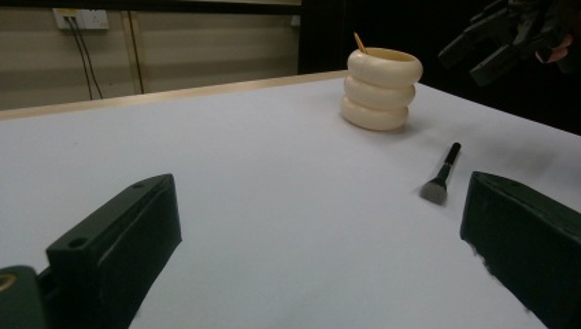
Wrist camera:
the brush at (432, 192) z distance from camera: 29.5 cm.
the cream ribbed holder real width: 9.7 cm.
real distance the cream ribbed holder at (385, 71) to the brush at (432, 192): 16.9 cm.
